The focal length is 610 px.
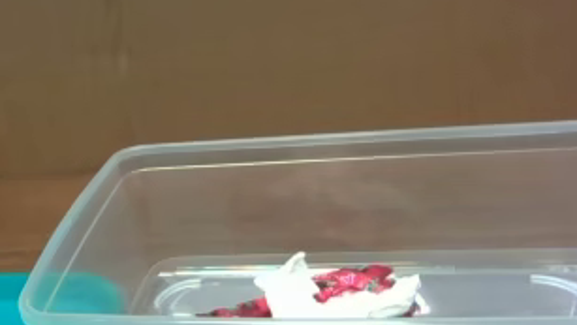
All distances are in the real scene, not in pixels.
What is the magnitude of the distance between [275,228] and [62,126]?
0.304 metres

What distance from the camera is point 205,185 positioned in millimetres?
407

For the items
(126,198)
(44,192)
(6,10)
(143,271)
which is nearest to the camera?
(126,198)

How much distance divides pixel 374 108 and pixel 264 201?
0.767ft

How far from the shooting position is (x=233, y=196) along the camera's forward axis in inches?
16.23

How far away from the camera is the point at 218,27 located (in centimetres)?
57.5

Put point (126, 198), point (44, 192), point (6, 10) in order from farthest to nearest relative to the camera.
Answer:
point (44, 192) → point (6, 10) → point (126, 198)

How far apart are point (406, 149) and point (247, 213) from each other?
11.2cm

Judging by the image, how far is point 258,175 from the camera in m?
0.405

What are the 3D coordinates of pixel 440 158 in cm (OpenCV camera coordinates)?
(9.1, -0.2, 39.5)

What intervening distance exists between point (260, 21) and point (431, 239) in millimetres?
262

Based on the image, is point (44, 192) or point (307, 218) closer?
point (307, 218)

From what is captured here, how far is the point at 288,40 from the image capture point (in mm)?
582

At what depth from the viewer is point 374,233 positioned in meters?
0.429

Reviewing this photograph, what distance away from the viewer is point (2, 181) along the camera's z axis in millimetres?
630

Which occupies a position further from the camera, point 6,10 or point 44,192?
point 44,192

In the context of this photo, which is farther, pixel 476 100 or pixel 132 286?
pixel 476 100

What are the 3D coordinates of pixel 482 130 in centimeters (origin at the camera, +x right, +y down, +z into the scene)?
(11.5, -1.9, 39.7)

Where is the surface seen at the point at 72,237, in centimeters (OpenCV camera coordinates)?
(-11.4, 4.0, 30.9)

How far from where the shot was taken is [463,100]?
612 millimetres

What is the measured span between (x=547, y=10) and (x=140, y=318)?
48.3cm

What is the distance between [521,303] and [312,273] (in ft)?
0.422

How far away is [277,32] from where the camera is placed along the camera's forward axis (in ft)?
1.898
